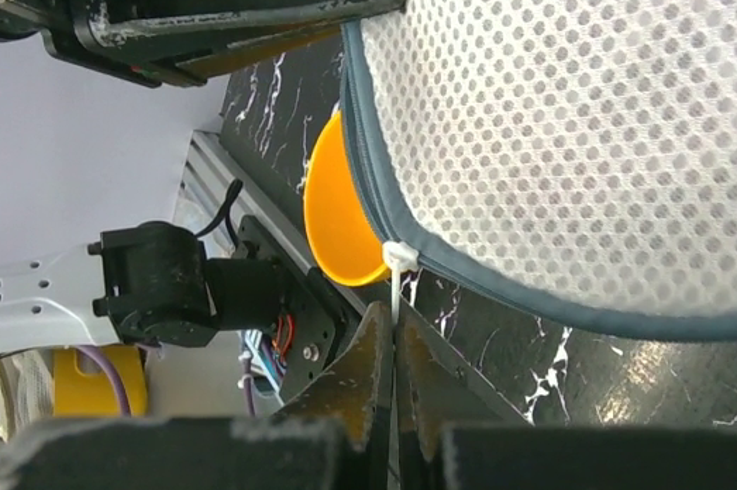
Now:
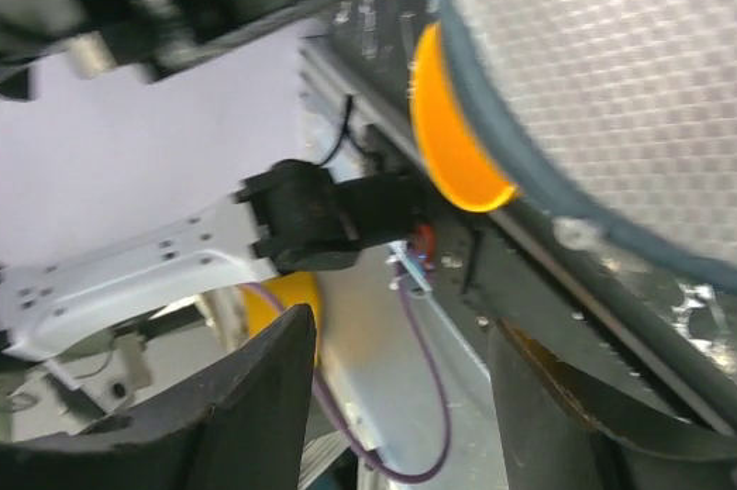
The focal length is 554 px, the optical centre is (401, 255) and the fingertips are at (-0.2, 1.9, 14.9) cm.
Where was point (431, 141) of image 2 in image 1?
[313, 218]
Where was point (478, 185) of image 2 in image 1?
[354, 259]
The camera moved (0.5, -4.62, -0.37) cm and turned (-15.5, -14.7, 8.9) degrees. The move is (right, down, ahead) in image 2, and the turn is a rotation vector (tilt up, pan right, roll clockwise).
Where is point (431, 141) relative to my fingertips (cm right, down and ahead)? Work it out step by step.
Match in image 1: (313, 218)
Lens distortion: small
With the camera's turn undone = (313, 218) rotated by (15.5, 14.7, -8.9) degrees = (438, 65)
Parallax in y = 65 - 141 = -76 px
Pixels from centre = 65 - 255 = -190 px
Depth = (focal length * move down - pixels from centre * move ahead) / parallax = (554 * (-4.62) - (-190) * (-0.37)) / (-76) = (-2559.48 - 70.3) / (-76) = -2629.78 / (-76) = 34.6 cm
Right of the camera = (x - centre x) * depth / focal length = (431 - 401) * 34.6 / 554 = 1.9 cm
Down from the camera = (y - centre y) * depth / focal length = (141 - 255) * 34.6 / 554 = -7.1 cm
Offset = (right, down, depth) - fingertips = (1.9, -7.1, 34.6) - (-0.2, 1.9, 14.9) = (2.1, -9.0, 19.7) cm
Between the fingers? no
